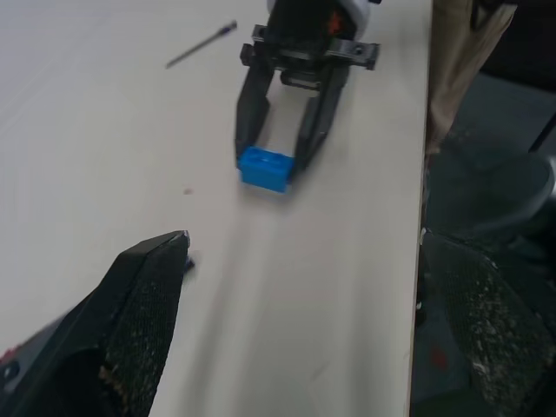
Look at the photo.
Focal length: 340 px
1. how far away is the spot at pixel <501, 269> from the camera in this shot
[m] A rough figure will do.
Approximately 0.07 m
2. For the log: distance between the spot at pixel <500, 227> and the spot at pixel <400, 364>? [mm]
Approximately 298 mm
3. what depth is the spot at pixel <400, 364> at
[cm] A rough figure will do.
Approximately 19 cm
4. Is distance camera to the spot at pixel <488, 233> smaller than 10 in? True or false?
False
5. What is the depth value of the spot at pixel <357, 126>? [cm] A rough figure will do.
Approximately 28 cm
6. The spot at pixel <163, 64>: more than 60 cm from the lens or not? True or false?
False
